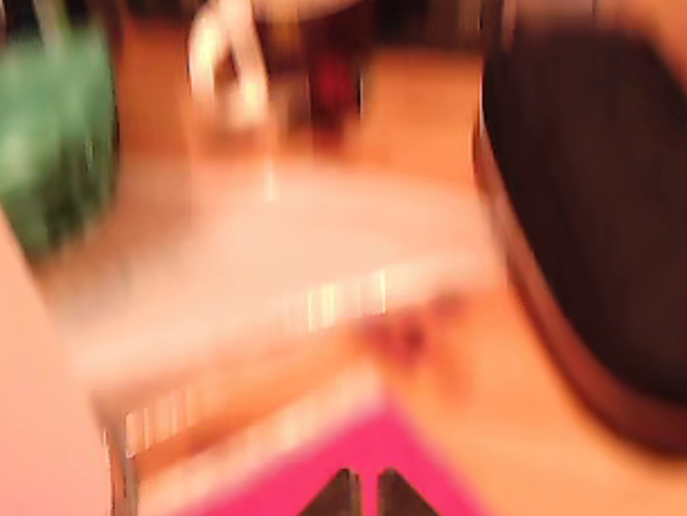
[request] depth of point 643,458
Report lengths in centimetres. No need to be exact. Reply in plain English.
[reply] The camera is 34 cm from point 643,458.
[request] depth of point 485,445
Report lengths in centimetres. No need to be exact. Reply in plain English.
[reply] The camera is 35 cm from point 485,445.
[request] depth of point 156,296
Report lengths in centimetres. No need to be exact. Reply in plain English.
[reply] The camera is 42 cm from point 156,296.
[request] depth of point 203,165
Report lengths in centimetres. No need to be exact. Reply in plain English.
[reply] The camera is 48 cm from point 203,165.
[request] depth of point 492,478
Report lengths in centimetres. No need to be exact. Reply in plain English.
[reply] The camera is 34 cm from point 492,478.
